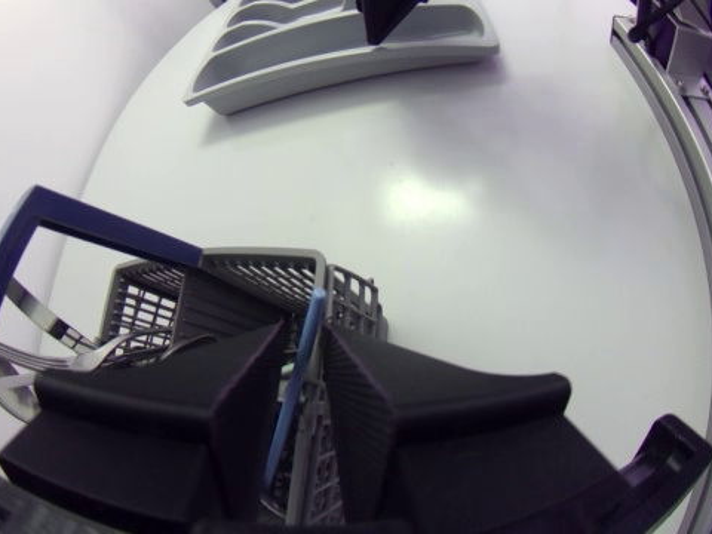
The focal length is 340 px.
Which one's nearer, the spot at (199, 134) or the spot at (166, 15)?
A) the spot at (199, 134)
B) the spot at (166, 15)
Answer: A) the spot at (199, 134)
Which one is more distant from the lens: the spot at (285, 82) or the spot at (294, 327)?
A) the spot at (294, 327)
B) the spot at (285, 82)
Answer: B) the spot at (285, 82)
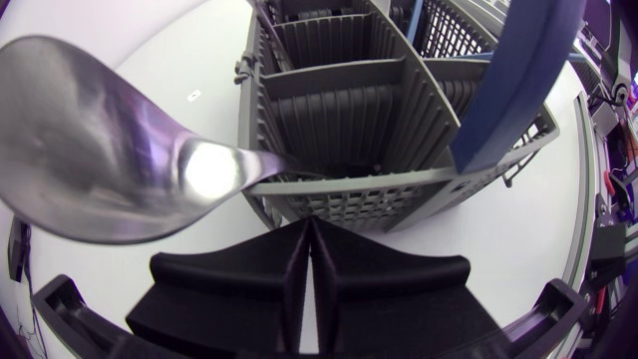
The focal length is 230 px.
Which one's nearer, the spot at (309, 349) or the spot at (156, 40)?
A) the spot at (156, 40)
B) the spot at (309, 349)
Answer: B) the spot at (309, 349)
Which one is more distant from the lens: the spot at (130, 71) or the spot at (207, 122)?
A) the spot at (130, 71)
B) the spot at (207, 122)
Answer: A) the spot at (130, 71)
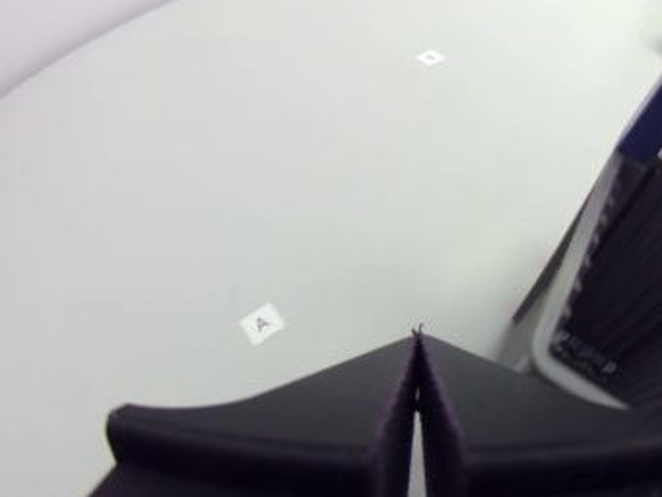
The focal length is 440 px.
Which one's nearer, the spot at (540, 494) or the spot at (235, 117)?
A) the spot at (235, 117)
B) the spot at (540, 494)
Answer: B) the spot at (540, 494)
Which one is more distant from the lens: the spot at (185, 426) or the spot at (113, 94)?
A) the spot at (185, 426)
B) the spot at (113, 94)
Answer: B) the spot at (113, 94)
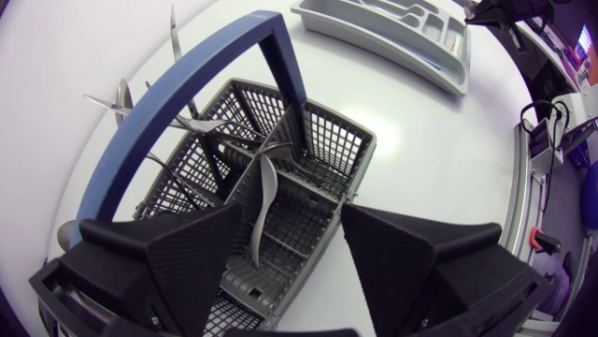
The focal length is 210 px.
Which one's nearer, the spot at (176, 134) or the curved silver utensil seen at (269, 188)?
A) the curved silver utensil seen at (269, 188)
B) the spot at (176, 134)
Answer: A) the curved silver utensil seen at (269, 188)
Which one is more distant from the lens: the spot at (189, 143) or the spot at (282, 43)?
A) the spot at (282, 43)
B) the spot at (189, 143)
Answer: B) the spot at (189, 143)
